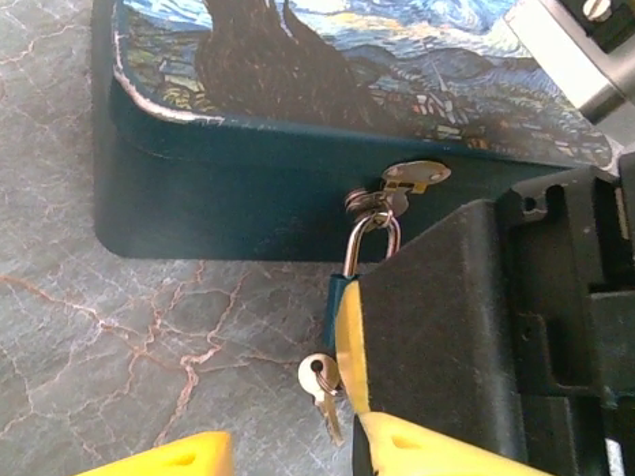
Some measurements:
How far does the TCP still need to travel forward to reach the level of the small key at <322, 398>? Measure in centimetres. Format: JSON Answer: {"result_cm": 7.1}
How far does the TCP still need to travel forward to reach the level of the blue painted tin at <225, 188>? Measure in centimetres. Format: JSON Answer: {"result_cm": 7.2}
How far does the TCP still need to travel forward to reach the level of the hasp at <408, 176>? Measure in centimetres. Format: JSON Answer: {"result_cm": 8.3}
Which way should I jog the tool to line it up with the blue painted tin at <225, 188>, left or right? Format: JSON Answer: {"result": "left"}
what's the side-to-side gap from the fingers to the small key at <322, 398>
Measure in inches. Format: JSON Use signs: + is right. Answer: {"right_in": 0.4}
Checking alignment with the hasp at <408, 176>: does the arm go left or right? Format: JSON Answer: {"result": "right"}
